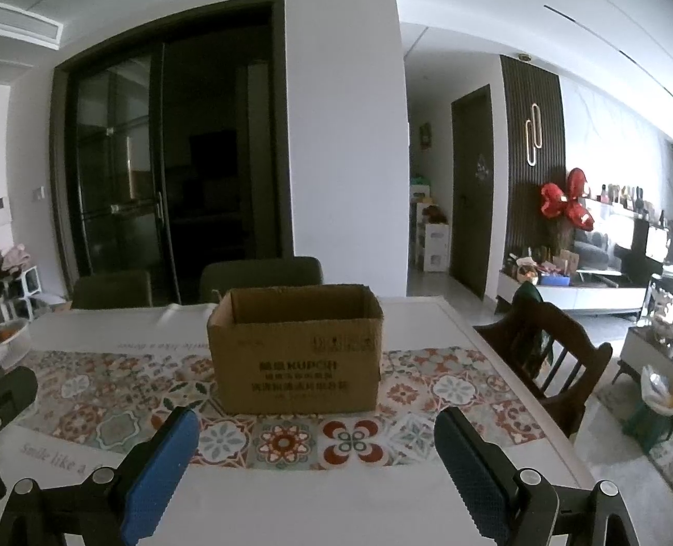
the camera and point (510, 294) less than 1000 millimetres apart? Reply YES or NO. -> NO
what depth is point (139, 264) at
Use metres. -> 1.69 metres from the camera.
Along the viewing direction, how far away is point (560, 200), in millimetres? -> I'd estimate 2168 millimetres.
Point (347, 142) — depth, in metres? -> Maybe 1.48 metres.
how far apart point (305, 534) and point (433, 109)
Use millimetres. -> Just about 4354 millimetres.
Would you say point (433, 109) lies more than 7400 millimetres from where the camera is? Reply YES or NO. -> NO
